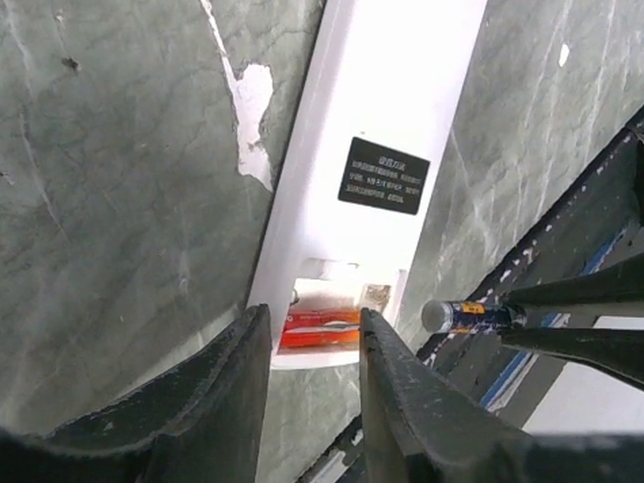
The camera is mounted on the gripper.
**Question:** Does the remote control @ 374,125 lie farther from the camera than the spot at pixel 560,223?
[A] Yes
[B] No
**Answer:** [B]

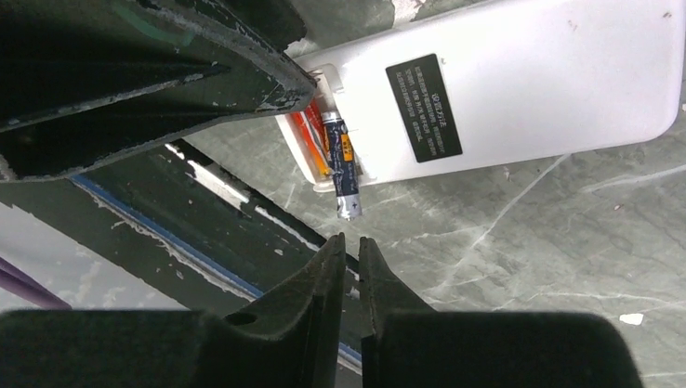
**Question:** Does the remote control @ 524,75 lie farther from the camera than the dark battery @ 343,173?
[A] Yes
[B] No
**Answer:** [B]

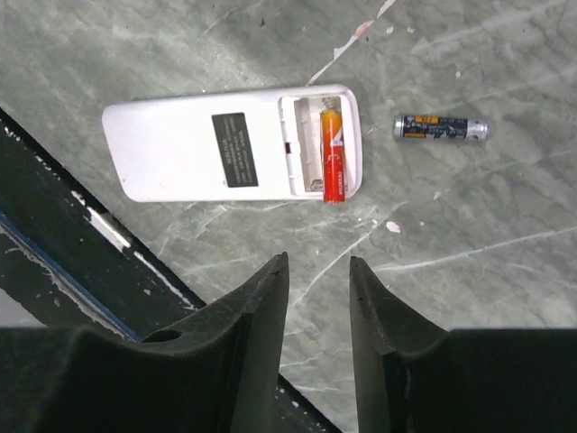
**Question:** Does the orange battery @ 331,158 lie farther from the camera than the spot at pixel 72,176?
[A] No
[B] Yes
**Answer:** [A]

